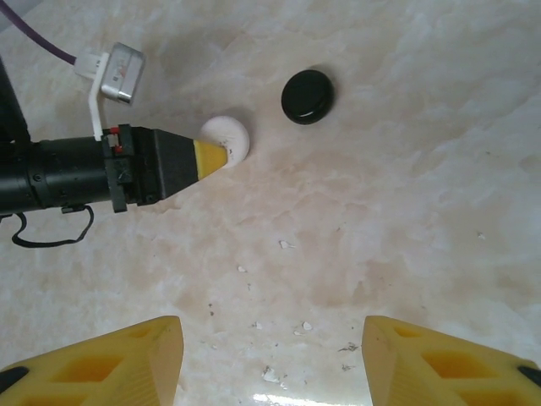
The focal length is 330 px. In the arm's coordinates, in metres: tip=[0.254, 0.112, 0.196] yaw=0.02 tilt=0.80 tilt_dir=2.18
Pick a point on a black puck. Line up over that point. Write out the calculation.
Black puck: pixel (307, 96)
Spot straight below the gripper: (392, 292)
Gap right in the picture ≈ -0.056 m
Gap up in the picture ≈ 0.167 m
Picture right, in the arm's axes = (cos(yaw), sin(yaw)) = (cos(0.02), sin(0.02)) = (1.000, 0.020)
Picture up, in the arm's axes = (-sin(yaw), cos(yaw)) = (-0.020, 1.000)
Move = gap right × picture right + gap up × picture up = -0.056 × (1.000, 0.020) + 0.167 × (-0.020, 1.000) = (-0.059, 0.166) m
New position = tip + move = (0.254, 0.112) + (-0.059, 0.166) = (0.195, 0.278) m
Length of the move = √((-0.059)² + 0.166²) = 0.176 m
Lined up already (within 0.02 m)? 0.176 ≥ 0.02, so no
